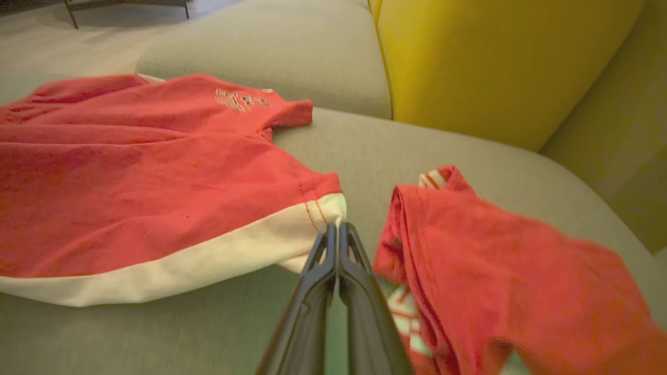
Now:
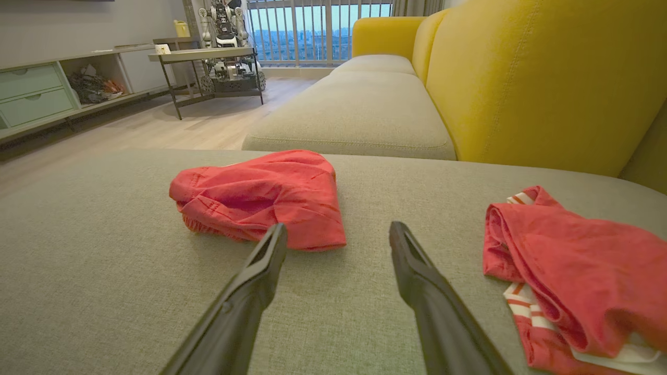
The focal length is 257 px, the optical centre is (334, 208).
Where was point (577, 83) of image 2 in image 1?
[520, 44]
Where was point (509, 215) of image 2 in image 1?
[412, 204]
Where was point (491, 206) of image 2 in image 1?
[396, 188]
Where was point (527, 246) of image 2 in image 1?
[423, 244]
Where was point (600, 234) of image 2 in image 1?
[504, 231]
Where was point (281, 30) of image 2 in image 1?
out of view
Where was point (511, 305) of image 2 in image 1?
[394, 316]
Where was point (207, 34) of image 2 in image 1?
out of view
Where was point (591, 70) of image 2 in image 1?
[537, 31]
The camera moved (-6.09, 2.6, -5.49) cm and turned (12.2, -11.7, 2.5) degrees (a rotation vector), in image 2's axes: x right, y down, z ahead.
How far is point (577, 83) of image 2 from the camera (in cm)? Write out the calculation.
Same point in image 1: (520, 44)
Lens distortion: too large to triangulate
Depth ≈ 43.1 cm
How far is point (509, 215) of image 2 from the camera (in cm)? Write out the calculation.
Same point in image 1: (412, 204)
Lens distortion: small
With the camera's turn undone = (412, 204) rotated by (-12.2, 11.7, -2.5) degrees = (477, 257)
Shift in y = 257 - 215 = 42 px
Pixels from centre = 257 - 208 = 49 px
Depth = (focal length × move down - pixels from centre × move ahead) / shift = (257 × 2.6 - 49 × (-5.49)) / 42 = (668.2 - (-269.01)) / 42 = 937.21 / 42 = 22.3 cm
